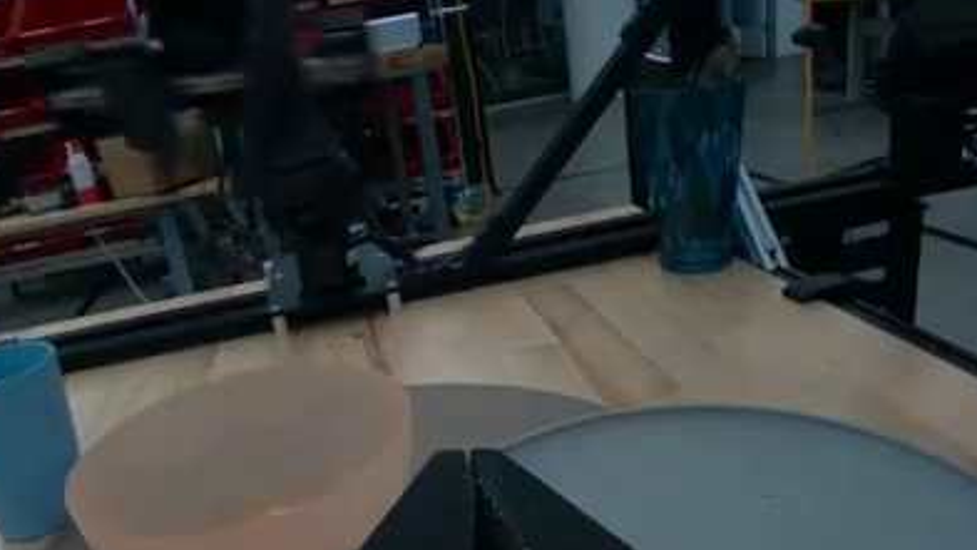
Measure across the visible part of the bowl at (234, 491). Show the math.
Physical size ≈ 14.8 cm
Opposite edges: (89, 544), (410, 445)
Apparent size = √((410 - 89)² + (544 - 445)²) = 336 px
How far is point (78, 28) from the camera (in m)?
3.887
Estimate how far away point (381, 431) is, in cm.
45.2
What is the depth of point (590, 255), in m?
0.775
